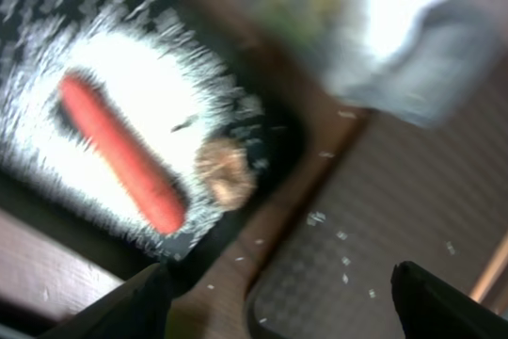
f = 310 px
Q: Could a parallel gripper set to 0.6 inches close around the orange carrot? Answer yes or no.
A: no
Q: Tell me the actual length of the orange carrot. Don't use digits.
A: five inches
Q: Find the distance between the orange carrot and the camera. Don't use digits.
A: nine inches
